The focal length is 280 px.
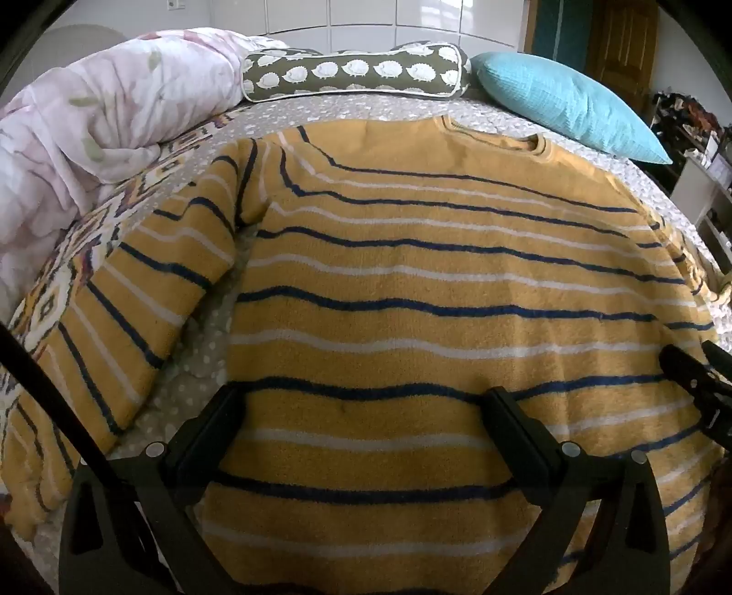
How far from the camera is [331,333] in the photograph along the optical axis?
11.1cm

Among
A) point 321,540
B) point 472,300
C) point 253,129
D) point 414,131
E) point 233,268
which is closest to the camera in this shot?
point 321,540

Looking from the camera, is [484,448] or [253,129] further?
[253,129]

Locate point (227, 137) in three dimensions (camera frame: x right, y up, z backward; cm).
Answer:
(-17.8, 22.1, -28.7)

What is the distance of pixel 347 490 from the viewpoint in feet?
0.251

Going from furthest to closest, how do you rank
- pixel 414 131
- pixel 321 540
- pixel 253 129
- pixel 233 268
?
pixel 253 129, pixel 414 131, pixel 233 268, pixel 321 540

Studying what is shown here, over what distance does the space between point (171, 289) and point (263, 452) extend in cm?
8.5

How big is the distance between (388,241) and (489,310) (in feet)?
0.201

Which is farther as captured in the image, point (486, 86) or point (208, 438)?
point (486, 86)

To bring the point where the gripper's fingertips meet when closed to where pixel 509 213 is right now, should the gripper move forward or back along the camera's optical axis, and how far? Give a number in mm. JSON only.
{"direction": "forward", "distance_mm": 28}

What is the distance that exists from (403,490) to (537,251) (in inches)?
5.54

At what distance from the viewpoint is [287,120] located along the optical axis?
1.002 ft

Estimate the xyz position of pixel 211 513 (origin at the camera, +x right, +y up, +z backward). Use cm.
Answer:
(-5.3, -7.1, -6.8)

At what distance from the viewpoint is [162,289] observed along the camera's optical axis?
110 mm

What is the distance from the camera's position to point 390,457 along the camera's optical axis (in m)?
0.083

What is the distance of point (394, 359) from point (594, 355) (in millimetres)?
99

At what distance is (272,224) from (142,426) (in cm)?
12.8

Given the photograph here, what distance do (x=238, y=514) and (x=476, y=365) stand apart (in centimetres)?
10.3

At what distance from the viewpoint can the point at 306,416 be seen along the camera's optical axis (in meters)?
0.090

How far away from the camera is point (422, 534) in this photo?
67 millimetres

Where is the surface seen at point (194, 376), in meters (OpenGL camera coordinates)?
(-0.077, -0.031, -0.109)

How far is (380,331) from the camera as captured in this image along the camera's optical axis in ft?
0.365

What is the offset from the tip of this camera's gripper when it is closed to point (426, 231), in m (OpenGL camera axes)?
(0.034, 0.076, -0.016)

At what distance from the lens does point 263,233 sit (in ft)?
0.483

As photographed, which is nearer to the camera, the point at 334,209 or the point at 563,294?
the point at 563,294

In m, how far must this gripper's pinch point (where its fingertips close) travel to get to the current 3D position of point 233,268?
0.094

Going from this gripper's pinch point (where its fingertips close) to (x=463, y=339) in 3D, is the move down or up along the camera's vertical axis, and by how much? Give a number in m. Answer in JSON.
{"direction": "up", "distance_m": 0.022}
